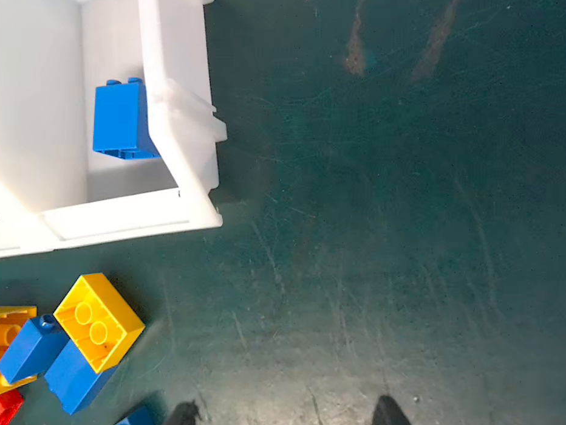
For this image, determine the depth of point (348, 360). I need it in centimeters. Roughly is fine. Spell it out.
Twenty-four centimetres.
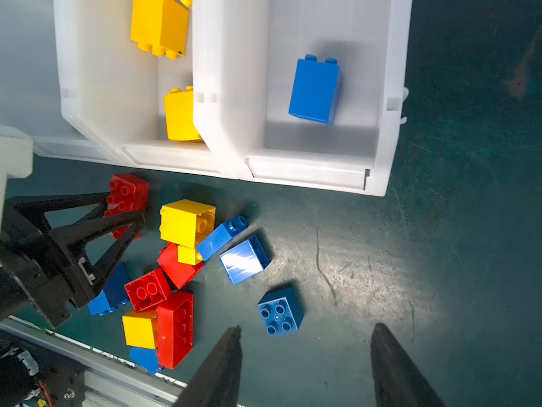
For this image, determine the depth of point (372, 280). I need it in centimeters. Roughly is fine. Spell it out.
Twenty-three centimetres.
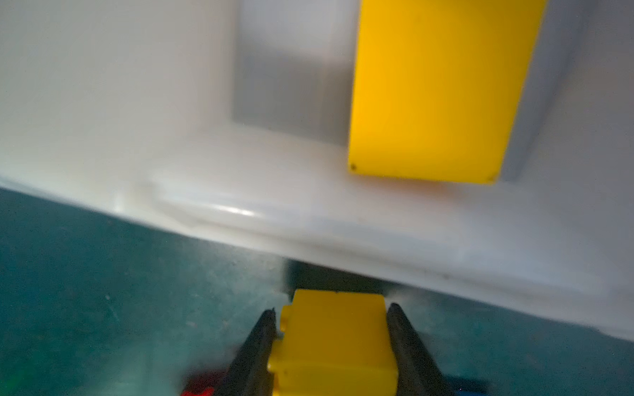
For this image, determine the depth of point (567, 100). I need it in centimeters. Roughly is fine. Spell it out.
Seven centimetres.
